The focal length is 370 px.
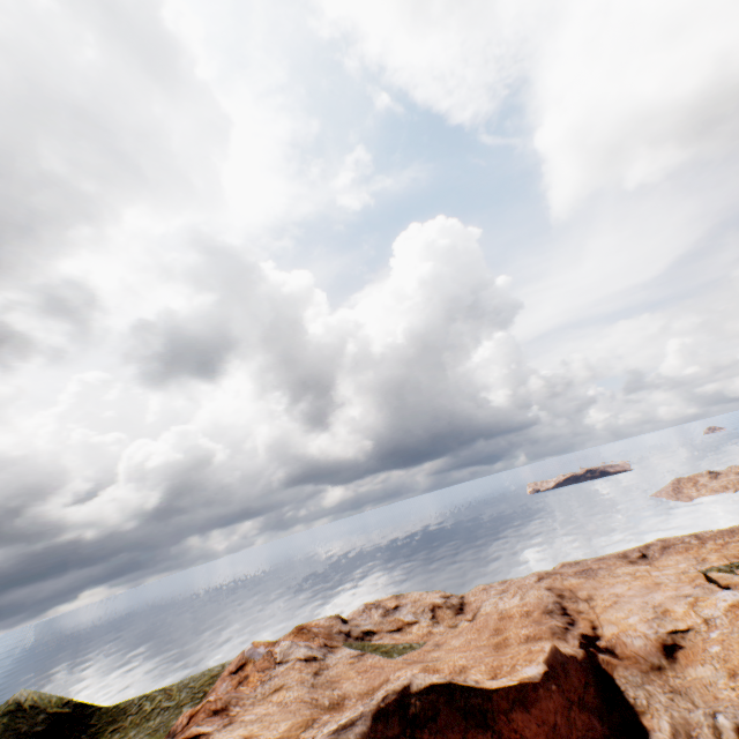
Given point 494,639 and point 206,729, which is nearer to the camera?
point 206,729

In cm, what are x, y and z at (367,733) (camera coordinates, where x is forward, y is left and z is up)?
(1420, 7, -1400)

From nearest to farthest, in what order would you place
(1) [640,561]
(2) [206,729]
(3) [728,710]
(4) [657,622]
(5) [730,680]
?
(2) [206,729]
(3) [728,710]
(5) [730,680]
(4) [657,622]
(1) [640,561]

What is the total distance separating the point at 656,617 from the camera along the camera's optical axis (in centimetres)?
2919

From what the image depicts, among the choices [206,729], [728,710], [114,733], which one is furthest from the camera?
[114,733]

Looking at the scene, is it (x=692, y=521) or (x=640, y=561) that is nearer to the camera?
(x=640, y=561)

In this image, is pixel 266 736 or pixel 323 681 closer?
pixel 266 736

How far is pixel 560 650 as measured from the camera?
22.4 metres

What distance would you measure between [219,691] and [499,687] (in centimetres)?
1731

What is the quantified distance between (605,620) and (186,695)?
32240 millimetres

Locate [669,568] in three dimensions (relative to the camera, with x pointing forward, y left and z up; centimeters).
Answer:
(3856, -3127, -2079)

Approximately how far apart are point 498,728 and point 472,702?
4.26 feet

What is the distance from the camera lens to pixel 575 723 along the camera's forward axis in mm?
18203

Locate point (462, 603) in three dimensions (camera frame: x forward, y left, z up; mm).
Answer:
(39875, -10031, -25233)

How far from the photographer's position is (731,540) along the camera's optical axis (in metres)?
47.0

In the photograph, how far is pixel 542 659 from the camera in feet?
66.7

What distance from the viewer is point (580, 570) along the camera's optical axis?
42.0 meters

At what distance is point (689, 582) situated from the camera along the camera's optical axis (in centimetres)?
3416

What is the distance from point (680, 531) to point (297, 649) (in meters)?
86.9

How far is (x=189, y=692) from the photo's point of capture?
2538 centimetres

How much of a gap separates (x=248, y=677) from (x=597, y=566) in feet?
135

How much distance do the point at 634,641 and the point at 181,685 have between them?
108ft

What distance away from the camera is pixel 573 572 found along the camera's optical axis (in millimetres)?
41750
